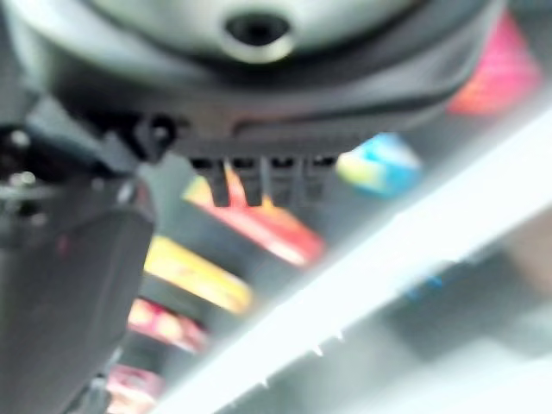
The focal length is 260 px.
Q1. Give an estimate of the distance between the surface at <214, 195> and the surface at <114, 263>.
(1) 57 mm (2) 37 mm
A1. (1) 57 mm

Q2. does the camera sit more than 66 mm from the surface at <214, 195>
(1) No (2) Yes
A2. (2) Yes

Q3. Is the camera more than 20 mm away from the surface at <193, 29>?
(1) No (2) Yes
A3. (2) Yes

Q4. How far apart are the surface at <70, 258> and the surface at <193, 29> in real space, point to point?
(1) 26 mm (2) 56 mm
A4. (2) 56 mm

